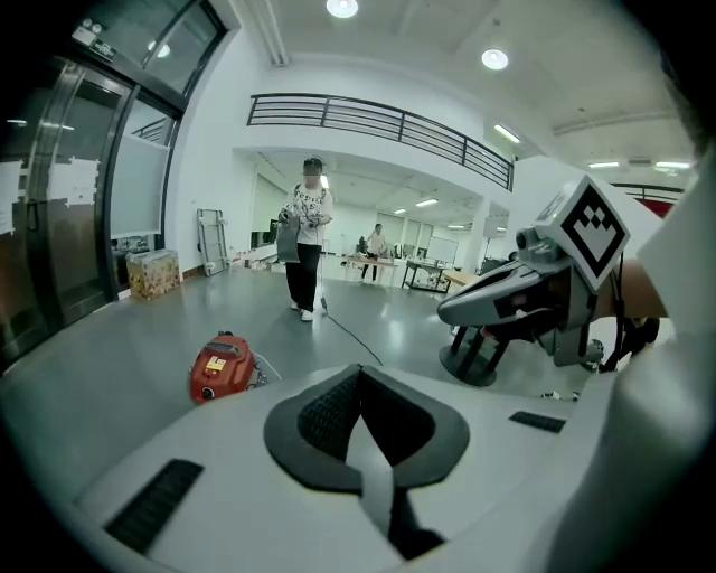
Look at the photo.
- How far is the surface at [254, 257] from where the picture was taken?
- Its depth is about 3.74 m.
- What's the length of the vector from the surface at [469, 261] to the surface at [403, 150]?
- Estimated: 2.73 m.
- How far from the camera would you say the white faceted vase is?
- The camera can't see the white faceted vase from here.
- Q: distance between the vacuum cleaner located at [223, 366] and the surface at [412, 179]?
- It's about 4.20 m.
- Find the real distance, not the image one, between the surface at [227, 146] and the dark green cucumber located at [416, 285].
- I can't spot any dark green cucumber.
